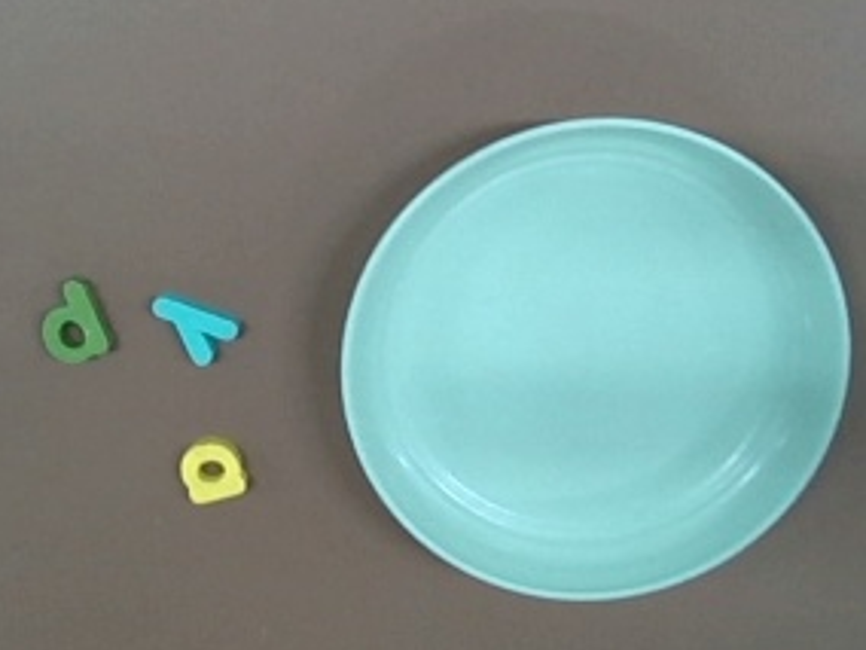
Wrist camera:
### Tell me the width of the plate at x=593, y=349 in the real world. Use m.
Around 0.198 m across.

